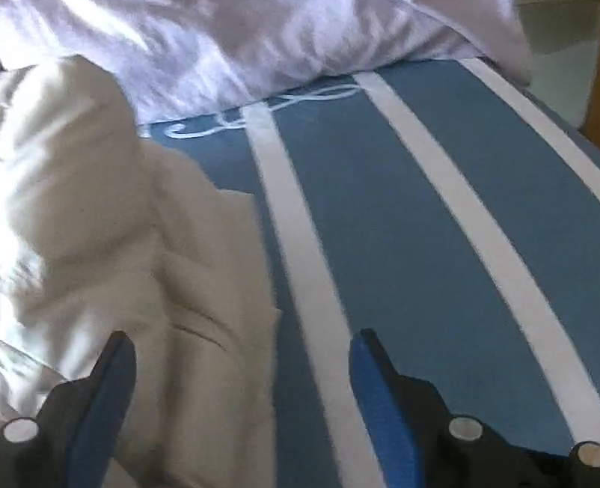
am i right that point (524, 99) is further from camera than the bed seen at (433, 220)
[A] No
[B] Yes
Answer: [B]
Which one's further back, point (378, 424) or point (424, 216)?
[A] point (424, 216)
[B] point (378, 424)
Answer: [A]
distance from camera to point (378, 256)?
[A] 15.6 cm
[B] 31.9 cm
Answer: [B]
